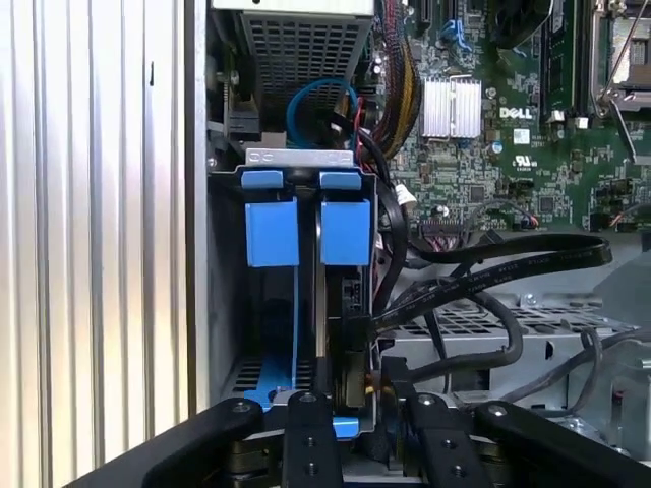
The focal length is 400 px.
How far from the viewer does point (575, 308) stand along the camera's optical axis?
321mm

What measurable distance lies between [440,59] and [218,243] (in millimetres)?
231

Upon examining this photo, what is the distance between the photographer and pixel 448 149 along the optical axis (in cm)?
30.7

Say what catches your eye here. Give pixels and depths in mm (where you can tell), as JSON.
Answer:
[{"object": "disk", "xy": [345, 232], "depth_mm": 166}, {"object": "drive cage", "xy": [302, 157], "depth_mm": 165}, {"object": "thick black cable", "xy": [500, 272]}, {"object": "black plug", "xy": [356, 371], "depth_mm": 165}]

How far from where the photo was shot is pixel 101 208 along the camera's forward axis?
309mm

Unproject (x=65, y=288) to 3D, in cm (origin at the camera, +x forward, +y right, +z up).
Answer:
(30.8, -20.1, -3.1)

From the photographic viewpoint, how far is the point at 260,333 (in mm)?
306

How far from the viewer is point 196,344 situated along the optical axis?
0.501 feet

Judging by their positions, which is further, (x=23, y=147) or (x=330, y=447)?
(x=23, y=147)

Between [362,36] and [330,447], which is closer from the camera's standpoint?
[330,447]

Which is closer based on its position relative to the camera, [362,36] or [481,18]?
[362,36]

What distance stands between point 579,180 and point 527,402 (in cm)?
18.8

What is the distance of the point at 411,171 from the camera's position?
1.002 ft

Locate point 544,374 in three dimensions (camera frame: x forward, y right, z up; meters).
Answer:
(0.229, 0.126, -0.073)

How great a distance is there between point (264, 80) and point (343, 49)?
0.053 metres

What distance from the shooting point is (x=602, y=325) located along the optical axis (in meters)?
0.259

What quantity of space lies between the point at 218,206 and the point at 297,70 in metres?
0.086

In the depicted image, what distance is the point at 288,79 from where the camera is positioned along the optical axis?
0.709 ft
